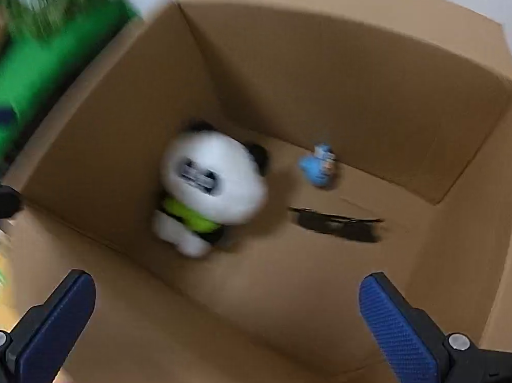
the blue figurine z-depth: 485 mm
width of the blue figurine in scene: 58 mm
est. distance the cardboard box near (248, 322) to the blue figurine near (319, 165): 269 mm
